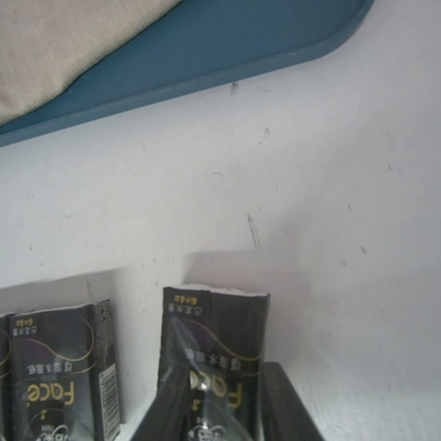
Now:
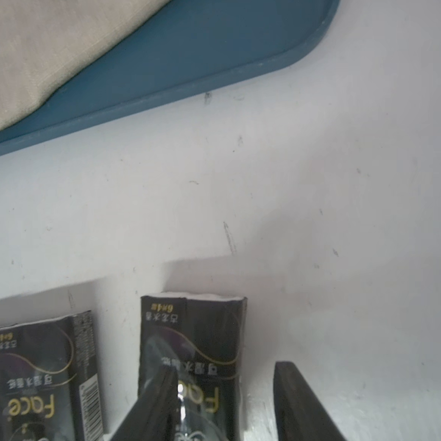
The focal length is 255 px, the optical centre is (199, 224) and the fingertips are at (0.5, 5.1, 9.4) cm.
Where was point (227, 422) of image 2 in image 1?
[249, 418]
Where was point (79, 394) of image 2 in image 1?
[98, 383]
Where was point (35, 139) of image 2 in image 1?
[57, 124]
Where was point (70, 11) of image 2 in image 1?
out of view
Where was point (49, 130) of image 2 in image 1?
[72, 115]
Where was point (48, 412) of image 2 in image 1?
[68, 399]
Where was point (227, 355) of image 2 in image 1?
[251, 351]
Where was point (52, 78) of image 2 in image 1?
[76, 63]
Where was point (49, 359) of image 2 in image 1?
[69, 346]
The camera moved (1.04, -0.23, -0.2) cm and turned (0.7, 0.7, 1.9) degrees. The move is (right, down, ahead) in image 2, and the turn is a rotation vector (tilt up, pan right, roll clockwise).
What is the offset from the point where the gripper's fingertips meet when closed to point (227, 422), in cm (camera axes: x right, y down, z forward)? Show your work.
Same point in image 1: (249, 418)
Lens distortion: small
Without the rotation = (249, 418) rotated by (-0.7, -0.7, -1.9) degrees = (253, 421)
Disparity in x = 253 - 227 = 26 px
Pixels from centre = 253 - 199 = 54 px
Depth = (focal length * move right - pixels from centre * move ahead) / disparity = (255 * 1.04 - 54 * (-0.2)) / 26 = (265.2 - (-10.8)) / 26 = 276 / 26 = 10.6 cm
Right of the camera ≈ 1.1 cm
Down from the camera ≈ 7.7 cm
Offset = (right, down, depth) - fingertips = (1.1, 7.7, 10.6) - (0.5, 5.1, 9.4) = (0.6, 2.6, 1.2) cm
Between the fingers? no
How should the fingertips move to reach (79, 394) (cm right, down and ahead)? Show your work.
Same point in image 1: (98, 383)
Lens distortion: small
Without the rotation = (98, 383) rotated by (-0.7, -0.7, -1.9) degrees = (99, 392)
Disparity in x = 99 - 79 = 20 px
Pixels from centre = 99 - 199 = -100 px
Depth = (focal length * move right - pixels from centre * move ahead) / disparity = (255 * 1.04 - (-100) * (-0.2)) / 20 = (265.2 - 20) / 20 = 245.2 / 20 = 12.3 cm
Right of the camera ≈ -5.8 cm
Down from the camera ≈ 7.7 cm
Offset = (right, down, depth) - fingertips = (-5.8, 7.7, 12.3) - (0.5, 5.1, 9.4) = (-6.3, 2.6, 2.9) cm
Between the fingers? no
